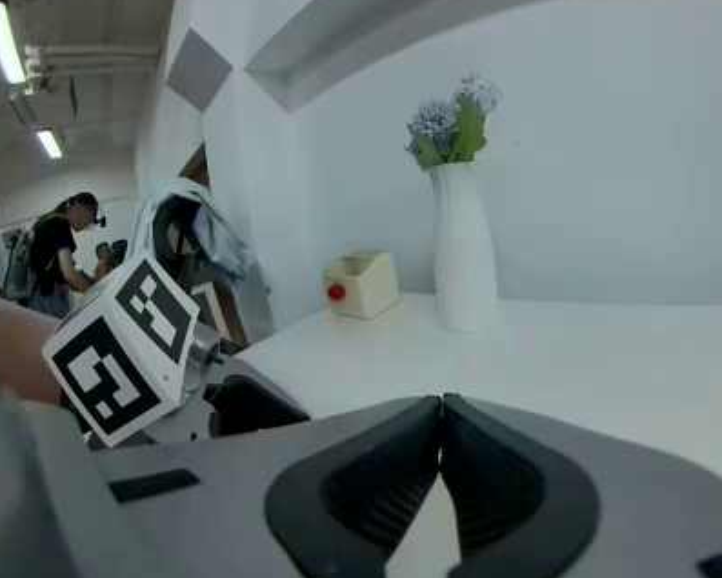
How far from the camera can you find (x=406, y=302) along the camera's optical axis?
0.544 m

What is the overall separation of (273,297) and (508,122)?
2.771 feet

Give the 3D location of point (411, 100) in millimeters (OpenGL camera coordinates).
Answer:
(94, 435, -547)

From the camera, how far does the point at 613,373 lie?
0.198 m

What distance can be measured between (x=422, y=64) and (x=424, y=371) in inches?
24.89

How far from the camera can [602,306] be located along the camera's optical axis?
31.7 cm

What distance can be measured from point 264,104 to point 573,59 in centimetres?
89.3

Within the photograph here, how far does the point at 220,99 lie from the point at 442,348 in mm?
1068

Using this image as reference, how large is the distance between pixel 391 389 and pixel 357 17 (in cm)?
86.1

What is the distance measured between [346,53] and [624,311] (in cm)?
90.2

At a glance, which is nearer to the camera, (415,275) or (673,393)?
(673,393)

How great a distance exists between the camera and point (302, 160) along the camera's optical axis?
89.5cm

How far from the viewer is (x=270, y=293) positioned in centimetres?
93.8

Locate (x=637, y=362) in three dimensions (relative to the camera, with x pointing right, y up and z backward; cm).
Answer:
(28.5, -9.1, -19.4)

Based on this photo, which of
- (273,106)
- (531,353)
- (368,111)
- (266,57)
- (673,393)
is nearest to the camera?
(673,393)

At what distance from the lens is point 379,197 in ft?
2.321

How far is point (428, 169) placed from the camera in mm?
343

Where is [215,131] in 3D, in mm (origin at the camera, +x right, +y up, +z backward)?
(-563, 545, -921)

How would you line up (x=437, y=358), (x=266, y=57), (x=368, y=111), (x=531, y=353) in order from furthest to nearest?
(x=266, y=57) → (x=368, y=111) → (x=437, y=358) → (x=531, y=353)

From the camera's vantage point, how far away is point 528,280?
0.492 metres

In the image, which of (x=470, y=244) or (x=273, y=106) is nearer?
(x=470, y=244)

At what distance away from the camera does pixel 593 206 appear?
354 mm

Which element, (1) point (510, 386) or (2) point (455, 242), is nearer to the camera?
(1) point (510, 386)
